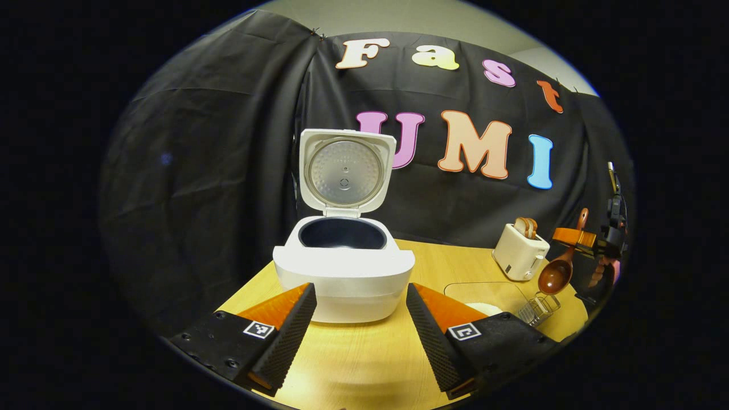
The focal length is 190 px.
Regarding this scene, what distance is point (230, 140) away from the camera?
1.444 ft

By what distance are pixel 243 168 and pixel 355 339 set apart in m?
0.65

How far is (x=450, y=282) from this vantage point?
431 millimetres

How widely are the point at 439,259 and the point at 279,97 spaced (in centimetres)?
95.7

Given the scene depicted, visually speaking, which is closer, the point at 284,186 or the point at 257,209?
the point at 257,209

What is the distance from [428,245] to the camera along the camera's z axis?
0.64 metres

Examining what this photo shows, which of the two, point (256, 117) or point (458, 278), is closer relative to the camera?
point (458, 278)

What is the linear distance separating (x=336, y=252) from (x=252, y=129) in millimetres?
603

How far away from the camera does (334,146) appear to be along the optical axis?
383 mm

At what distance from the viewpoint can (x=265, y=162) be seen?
62.9 cm

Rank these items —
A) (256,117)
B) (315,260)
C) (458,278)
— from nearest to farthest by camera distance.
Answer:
(315,260), (458,278), (256,117)

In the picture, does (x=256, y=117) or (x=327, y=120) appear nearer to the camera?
(x=256, y=117)

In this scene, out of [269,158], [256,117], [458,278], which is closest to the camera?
[458,278]

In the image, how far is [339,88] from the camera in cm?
67.7

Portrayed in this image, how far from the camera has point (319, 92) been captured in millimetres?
672

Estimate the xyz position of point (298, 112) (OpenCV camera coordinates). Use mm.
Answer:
(-305, -507, 689)

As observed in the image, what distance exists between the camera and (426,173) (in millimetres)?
686

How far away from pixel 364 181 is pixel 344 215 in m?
0.11

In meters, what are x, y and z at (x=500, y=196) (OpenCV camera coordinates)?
(0.572, -0.064, 0.615)

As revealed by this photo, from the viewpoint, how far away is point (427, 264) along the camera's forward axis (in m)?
0.52

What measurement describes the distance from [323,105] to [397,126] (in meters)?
0.36

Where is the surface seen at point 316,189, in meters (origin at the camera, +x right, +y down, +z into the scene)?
(-0.121, -0.055, 0.439)

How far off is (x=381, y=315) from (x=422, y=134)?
0.69 meters
